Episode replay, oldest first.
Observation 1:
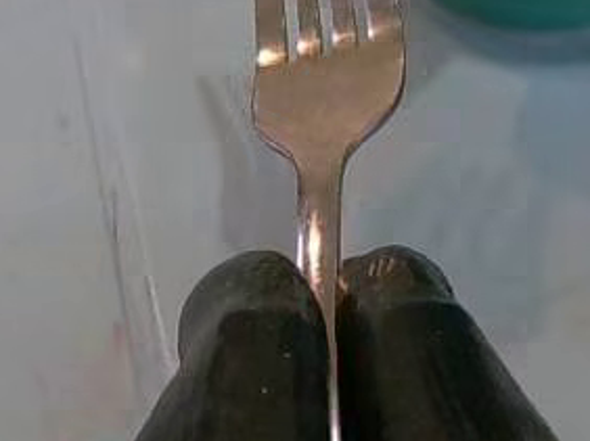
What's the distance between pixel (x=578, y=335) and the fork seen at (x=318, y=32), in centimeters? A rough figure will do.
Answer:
About 6 centimeters.
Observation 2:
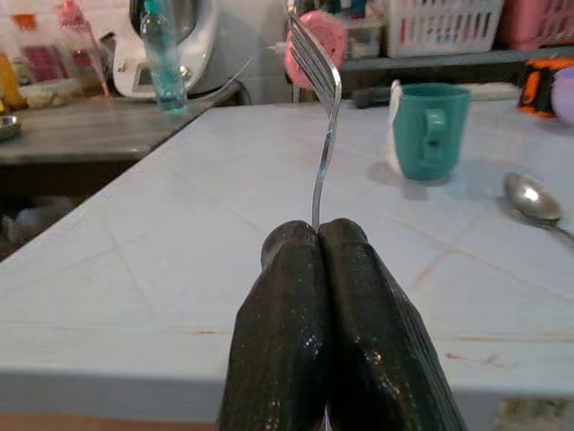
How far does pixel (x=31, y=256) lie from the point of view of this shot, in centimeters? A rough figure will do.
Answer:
About 32 centimeters.
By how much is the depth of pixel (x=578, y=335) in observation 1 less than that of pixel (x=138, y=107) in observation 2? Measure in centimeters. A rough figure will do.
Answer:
80 centimeters.
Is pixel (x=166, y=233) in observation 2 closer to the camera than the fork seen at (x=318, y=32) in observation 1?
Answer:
Nope.
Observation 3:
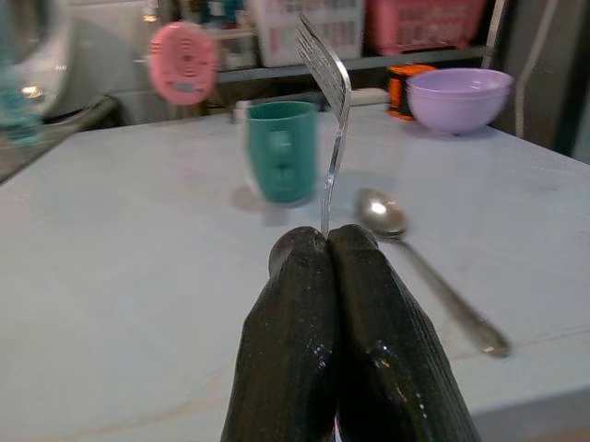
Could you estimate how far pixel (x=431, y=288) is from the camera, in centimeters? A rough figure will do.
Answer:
About 26 centimeters.
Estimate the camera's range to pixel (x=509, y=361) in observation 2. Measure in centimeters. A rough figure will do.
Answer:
About 19 centimeters.
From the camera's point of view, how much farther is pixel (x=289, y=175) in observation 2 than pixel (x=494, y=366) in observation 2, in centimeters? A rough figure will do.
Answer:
About 26 centimeters.
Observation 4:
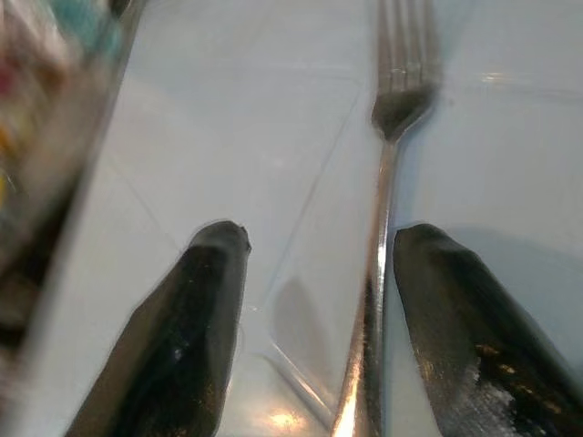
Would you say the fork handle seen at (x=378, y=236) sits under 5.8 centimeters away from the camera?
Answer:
Nope.
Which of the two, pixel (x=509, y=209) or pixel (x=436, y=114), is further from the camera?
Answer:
Pixel (x=436, y=114).
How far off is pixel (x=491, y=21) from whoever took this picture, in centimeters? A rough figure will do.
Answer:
About 12 centimeters.
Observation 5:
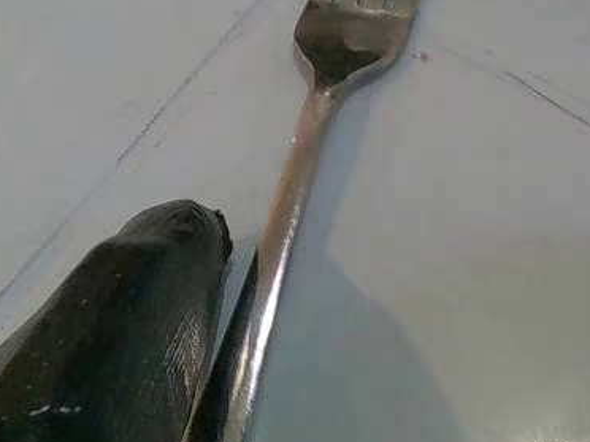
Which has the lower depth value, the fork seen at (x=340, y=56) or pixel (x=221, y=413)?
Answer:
Pixel (x=221, y=413).
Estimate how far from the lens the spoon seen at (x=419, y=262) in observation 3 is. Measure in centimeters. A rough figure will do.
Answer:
About 29 centimeters.
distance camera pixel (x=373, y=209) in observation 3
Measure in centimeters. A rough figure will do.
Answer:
About 33 centimeters.
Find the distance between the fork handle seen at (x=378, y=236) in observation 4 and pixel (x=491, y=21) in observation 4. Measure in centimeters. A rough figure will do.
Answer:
About 8 centimeters.
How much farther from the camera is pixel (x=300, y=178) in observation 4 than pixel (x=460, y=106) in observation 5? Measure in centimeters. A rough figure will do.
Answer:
2 centimeters.
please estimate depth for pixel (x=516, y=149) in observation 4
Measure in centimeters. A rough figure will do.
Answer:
About 10 centimeters.
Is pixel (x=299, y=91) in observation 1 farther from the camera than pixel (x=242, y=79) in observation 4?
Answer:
Nope.
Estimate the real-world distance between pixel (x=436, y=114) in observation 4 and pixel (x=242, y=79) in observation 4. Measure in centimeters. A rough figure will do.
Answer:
About 12 centimeters.
